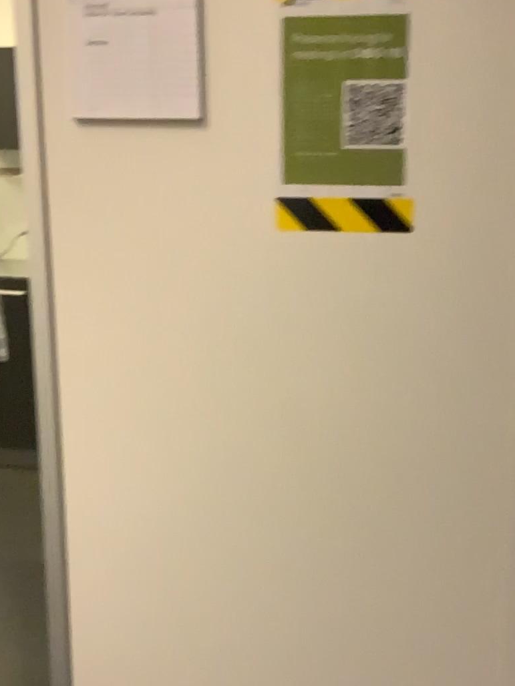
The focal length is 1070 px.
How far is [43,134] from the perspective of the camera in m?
1.73

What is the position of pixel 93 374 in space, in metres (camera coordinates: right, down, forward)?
(-0.26, 0.05, 1.76)

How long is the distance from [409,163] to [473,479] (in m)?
0.48

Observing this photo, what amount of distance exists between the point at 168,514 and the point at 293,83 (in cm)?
71

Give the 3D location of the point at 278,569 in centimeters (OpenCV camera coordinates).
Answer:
(3, 37, 172)

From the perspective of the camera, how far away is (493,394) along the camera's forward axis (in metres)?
1.55

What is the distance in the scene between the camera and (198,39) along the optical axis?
1603mm

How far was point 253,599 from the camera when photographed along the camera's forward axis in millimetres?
1743

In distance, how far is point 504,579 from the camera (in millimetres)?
1592

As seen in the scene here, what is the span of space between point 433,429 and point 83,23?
2.65ft

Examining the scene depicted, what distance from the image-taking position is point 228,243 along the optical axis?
5.40 feet

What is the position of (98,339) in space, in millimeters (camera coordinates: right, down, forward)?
(-254, -5, 1747)

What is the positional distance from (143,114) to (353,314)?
1.44ft

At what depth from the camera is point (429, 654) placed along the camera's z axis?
165cm

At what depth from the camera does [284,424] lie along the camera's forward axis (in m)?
1.67

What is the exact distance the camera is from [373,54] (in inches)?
60.0
